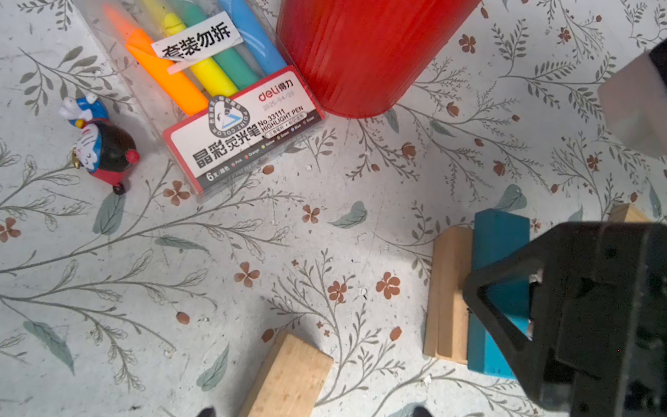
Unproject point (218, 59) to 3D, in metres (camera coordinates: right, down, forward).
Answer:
(-0.073, -0.086, 0.216)

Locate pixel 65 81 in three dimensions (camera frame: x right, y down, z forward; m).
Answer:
(-0.160, -0.070, 0.199)

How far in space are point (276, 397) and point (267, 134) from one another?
0.139 metres

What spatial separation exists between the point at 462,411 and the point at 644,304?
0.153m

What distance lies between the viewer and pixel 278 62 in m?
0.226

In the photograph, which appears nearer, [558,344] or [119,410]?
[558,344]

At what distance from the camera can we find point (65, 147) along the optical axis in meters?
0.191

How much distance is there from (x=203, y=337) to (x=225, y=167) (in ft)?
0.304

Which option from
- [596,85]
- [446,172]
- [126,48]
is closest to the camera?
[126,48]

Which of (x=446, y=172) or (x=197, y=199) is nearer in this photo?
(x=197, y=199)

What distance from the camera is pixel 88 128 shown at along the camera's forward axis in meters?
0.173

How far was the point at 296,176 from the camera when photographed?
0.750 ft

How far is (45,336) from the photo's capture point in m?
0.166

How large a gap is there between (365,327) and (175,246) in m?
0.127

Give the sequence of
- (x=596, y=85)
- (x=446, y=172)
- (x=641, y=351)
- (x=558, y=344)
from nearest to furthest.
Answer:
(x=641, y=351) → (x=558, y=344) → (x=446, y=172) → (x=596, y=85)

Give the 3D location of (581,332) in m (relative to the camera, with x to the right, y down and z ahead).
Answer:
(0.085, 0.040, 0.121)

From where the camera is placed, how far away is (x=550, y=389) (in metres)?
0.130

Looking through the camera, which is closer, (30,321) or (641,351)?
(641,351)

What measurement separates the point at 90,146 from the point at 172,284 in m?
0.080

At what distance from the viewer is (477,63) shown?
29.8 centimetres

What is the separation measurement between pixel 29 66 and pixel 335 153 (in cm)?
18.9

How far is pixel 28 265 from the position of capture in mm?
172

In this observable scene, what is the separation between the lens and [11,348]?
0.161 metres
